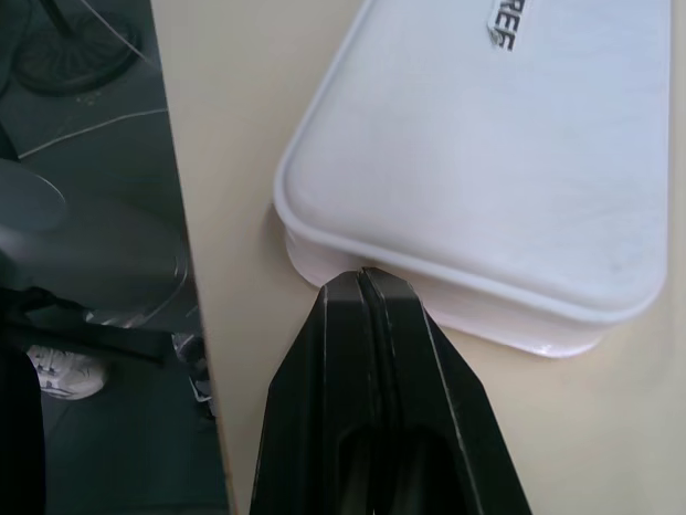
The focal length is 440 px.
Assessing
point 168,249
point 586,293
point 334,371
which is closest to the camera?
point 334,371

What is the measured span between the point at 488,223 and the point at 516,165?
0.056ft

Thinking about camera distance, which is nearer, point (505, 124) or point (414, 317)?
point (414, 317)

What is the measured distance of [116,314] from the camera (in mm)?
346

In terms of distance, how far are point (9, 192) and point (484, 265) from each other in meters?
0.29

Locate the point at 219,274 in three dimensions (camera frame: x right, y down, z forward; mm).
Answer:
(-33, 5, 117)

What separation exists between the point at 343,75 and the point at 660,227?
7.9 cm

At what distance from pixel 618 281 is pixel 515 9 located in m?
0.08

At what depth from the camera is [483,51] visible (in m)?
0.11

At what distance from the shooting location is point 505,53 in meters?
0.11

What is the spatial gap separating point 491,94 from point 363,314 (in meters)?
0.07

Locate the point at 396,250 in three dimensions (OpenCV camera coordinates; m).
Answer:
(0.011, -0.001, 0.090)

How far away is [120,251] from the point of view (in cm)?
31.0

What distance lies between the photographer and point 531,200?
0.311 ft

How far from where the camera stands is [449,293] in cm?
9.3

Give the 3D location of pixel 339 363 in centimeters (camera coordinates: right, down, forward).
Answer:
(0.0, 1.5, 6.2)

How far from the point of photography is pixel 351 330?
0.07 m

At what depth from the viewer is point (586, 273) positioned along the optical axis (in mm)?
88

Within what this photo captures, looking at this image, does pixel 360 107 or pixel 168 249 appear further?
pixel 168 249

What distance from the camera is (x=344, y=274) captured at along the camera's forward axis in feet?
0.26

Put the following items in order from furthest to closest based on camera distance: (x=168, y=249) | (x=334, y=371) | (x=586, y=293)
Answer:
(x=168, y=249), (x=586, y=293), (x=334, y=371)

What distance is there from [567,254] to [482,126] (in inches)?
1.38
